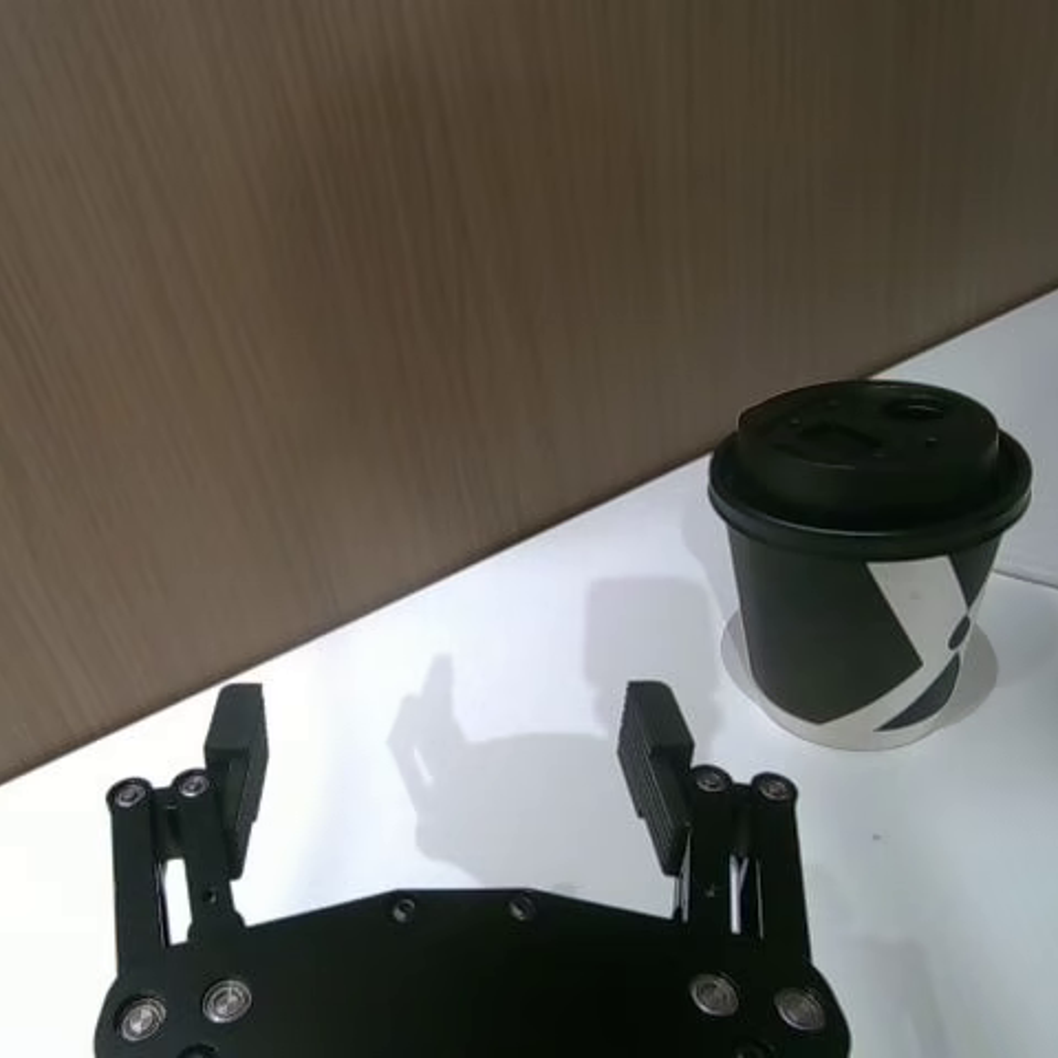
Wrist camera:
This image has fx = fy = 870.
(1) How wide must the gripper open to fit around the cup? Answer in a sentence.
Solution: A gripper closing on the cup needs an opening of about 3 in.
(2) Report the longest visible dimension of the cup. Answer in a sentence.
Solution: Tip to tip, the cup measures about 5 in.
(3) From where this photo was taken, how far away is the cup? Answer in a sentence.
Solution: Seen from the camera, the cup lies at a depth of 9 in.
